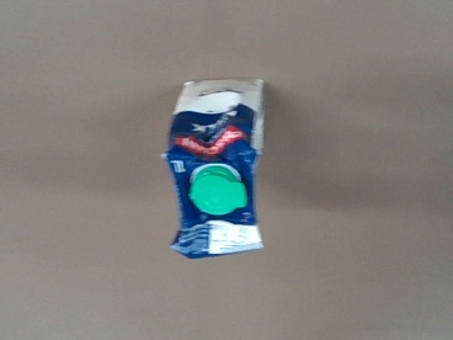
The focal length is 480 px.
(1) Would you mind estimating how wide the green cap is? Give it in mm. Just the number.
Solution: 35
